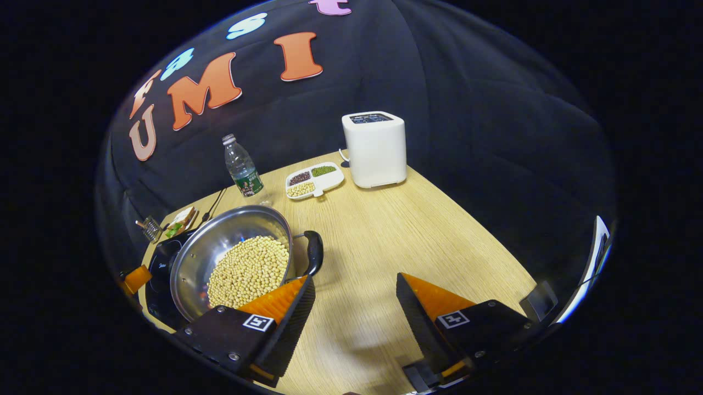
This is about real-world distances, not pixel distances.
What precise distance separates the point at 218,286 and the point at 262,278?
0.106 metres

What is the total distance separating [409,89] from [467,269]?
2.717 ft

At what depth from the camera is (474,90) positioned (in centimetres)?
41.2

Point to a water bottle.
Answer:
(241, 167)

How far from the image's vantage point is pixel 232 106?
469 mm

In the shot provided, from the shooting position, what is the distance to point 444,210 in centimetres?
29.1

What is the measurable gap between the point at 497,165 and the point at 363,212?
0.567 meters

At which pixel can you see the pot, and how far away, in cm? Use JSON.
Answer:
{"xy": [219, 236], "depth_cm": 27.8}

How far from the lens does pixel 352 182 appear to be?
437 millimetres

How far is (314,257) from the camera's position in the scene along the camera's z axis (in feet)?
0.566

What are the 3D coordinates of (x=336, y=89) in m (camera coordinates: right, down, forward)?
(-0.067, -0.526, 0.583)

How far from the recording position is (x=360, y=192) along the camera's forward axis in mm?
392

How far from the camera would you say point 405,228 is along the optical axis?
279 millimetres

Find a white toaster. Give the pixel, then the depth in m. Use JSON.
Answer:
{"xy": [375, 148], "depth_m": 0.330}

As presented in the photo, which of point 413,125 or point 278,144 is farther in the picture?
point 413,125

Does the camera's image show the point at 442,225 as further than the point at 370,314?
Yes

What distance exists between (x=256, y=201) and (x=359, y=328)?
1.228ft

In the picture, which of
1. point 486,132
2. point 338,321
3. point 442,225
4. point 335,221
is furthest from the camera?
point 486,132

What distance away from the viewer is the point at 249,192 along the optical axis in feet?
1.181

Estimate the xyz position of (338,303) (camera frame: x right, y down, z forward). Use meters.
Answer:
(-0.018, 0.146, 0.189)
